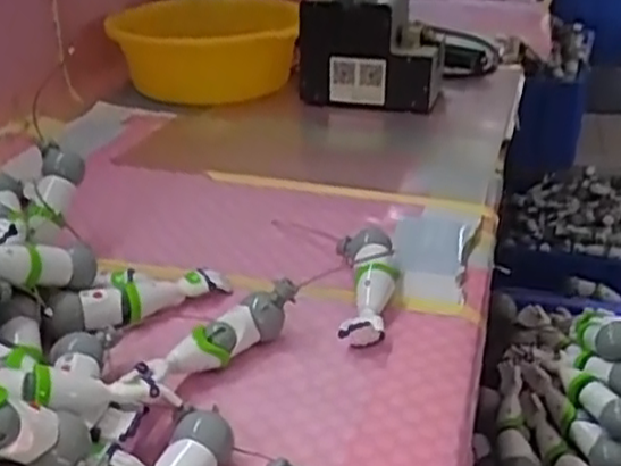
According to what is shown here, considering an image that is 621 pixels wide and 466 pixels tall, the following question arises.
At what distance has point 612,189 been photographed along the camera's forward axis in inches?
87.39

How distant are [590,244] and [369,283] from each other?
1.408 meters

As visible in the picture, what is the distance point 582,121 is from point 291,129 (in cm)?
175.3

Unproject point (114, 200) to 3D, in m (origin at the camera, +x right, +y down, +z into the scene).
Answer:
(-0.194, -0.032, 0.799)

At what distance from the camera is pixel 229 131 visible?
110.9 centimetres

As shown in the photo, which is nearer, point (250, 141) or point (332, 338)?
point (332, 338)

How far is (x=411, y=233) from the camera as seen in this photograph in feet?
2.669

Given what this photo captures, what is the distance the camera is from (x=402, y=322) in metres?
0.644

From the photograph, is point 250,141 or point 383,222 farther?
point 250,141

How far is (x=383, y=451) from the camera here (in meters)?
0.512

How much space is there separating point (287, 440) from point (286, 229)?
29.1 centimetres

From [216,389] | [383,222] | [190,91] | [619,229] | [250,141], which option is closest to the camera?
[216,389]

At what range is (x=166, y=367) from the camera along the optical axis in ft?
1.749

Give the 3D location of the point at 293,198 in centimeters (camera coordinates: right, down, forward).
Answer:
(-1.8, -3.6, 83.5)

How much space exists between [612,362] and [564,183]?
4.656ft

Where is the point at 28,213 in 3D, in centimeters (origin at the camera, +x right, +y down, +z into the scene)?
(-23.5, -1.7, 67.1)

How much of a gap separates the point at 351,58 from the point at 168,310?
0.559 m

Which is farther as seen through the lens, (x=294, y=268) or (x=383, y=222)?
(x=383, y=222)

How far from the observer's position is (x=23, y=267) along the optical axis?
576 millimetres

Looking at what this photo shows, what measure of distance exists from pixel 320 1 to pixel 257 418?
69.7 centimetres

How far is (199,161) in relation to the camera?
3.499 ft

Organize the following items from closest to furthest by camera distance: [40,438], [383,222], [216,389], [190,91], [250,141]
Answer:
[40,438], [216,389], [383,222], [250,141], [190,91]

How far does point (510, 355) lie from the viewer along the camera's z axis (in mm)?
897
